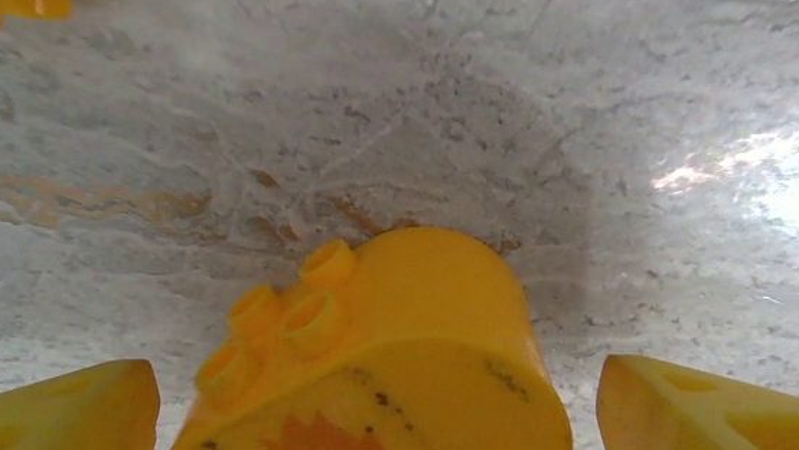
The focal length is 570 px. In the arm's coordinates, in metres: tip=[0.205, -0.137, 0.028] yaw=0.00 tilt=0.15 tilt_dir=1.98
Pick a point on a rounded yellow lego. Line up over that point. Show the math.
Rounded yellow lego: pixel (403, 335)
Going straight down, the gripper lands at: (374, 389)
Gap right in the image ≈ 0.005 m
Gap up in the image ≈ 0.021 m
Image right, in the arm's axes = (cos(yaw), sin(yaw)) = (cos(0.00), sin(0.00)) = (1.000, 0.000)
Image up, in the arm's axes = (-sin(yaw), cos(yaw)) = (0.000, 1.000)
Move = gap right × image right + gap up × image up = 0.005 × (1.000, 0.000) + 0.021 × (0.000, 1.000) = (0.005, 0.021) m
Target = tip + move = (0.205, -0.137) + (0.005, 0.021) = (0.210, -0.116) m
Distance to move = √(0.005² + 0.021²) = 0.022 m
Lined up to begin with (within 0.02 m)? 0.022 ≥ 0.02, so no
